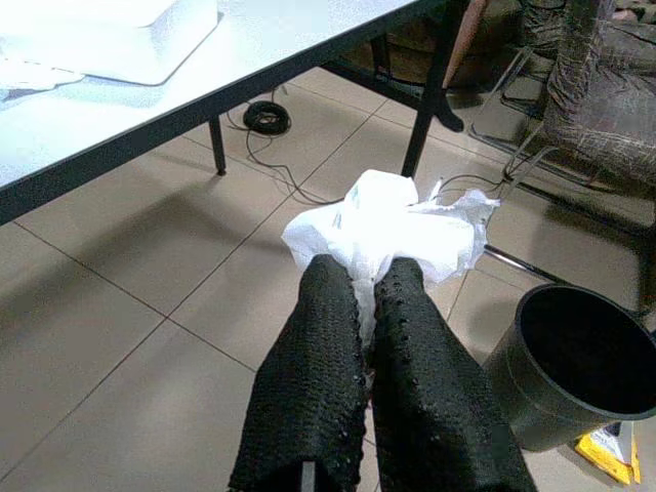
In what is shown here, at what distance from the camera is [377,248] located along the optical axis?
0.085 meters

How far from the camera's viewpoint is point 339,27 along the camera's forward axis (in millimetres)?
311

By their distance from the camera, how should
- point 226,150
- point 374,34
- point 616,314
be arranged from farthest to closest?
point 226,150 > point 616,314 > point 374,34

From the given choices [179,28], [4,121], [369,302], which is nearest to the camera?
[369,302]

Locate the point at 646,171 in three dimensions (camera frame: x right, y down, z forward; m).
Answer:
(0.638, -0.144, 0.816)

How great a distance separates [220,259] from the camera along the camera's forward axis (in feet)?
3.303

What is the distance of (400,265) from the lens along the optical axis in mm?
85

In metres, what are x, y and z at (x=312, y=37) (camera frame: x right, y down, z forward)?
(-0.011, -0.149, 0.295)

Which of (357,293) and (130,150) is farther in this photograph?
(130,150)

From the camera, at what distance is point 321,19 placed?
31.9 cm

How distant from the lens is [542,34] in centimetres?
124.4

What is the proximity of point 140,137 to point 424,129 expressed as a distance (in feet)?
2.059

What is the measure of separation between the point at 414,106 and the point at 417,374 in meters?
0.750

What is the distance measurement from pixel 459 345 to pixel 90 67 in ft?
0.825

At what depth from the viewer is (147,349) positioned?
845 mm

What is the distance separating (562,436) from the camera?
2.317ft

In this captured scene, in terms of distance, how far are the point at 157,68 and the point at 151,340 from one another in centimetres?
74.8

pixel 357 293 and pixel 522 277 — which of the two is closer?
pixel 357 293

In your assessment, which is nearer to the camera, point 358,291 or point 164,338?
point 358,291

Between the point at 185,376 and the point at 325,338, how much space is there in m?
0.840

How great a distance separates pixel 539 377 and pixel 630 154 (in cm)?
50.7

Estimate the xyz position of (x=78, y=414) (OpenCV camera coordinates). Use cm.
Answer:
(-45.5, 31.3, 75.2)

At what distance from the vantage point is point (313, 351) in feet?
0.200
